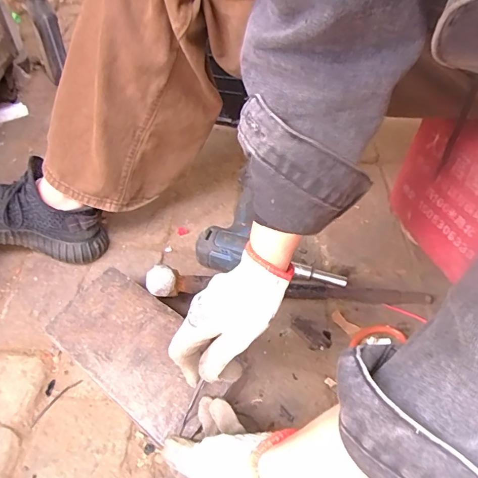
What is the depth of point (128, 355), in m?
0.445
